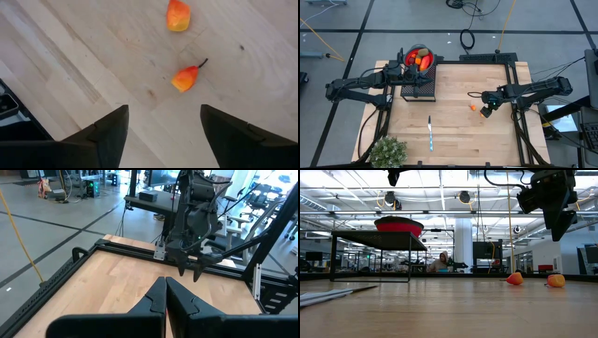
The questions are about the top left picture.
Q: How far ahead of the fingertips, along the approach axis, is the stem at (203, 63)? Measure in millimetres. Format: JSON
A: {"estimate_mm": 90}
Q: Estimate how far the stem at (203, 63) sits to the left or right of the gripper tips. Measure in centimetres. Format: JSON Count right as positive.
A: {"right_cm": 5.7}
